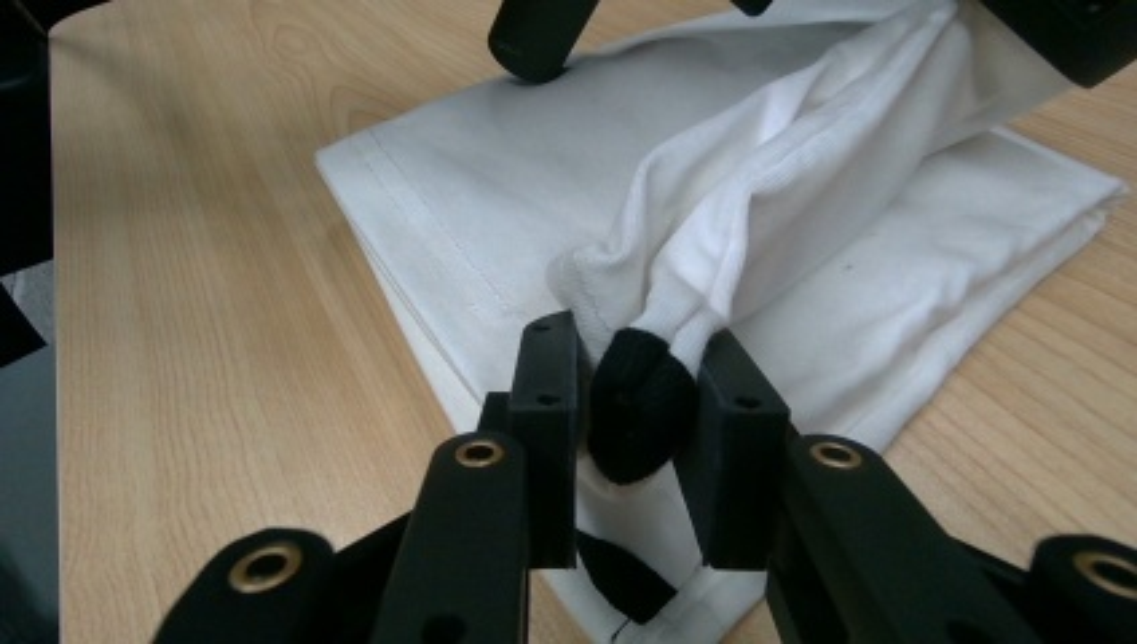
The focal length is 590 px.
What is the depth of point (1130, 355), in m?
0.135
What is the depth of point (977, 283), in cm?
15.1
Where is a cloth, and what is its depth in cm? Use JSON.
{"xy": [754, 181], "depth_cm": 11.4}
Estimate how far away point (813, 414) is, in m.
0.117
